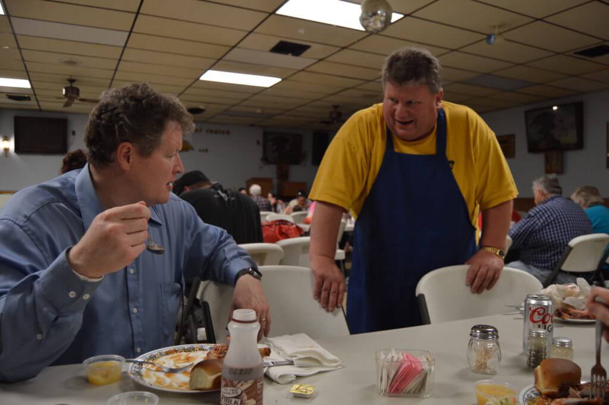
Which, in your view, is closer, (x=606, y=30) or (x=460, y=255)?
(x=460, y=255)

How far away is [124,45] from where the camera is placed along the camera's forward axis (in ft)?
18.7

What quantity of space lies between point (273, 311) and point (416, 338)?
0.49m

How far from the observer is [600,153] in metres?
7.93

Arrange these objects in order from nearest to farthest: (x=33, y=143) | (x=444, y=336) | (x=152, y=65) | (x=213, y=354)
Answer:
(x=213, y=354)
(x=444, y=336)
(x=152, y=65)
(x=33, y=143)

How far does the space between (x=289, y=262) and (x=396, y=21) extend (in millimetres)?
2915

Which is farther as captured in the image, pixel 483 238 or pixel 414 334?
pixel 483 238

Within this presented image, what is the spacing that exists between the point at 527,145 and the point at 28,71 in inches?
343

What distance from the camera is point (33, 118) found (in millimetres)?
10547

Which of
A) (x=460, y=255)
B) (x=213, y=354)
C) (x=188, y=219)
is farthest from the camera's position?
(x=460, y=255)

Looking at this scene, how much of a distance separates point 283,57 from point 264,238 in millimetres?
3050

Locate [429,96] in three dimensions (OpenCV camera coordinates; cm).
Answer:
(48, -41, 180)

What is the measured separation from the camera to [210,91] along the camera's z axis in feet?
27.3

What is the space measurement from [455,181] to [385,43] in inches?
160

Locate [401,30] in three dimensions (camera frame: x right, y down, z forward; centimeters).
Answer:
(105, -185, 507)

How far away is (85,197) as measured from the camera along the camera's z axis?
1.29 metres

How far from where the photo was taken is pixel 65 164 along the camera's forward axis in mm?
2898

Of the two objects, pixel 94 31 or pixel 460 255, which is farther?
pixel 94 31

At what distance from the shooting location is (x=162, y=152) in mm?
1373

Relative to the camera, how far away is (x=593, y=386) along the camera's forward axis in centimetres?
89

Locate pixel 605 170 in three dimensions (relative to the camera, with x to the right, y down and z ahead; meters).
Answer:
(5.05, -0.53, 7.91)

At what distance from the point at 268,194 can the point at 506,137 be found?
18.3 ft

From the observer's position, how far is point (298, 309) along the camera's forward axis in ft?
5.35
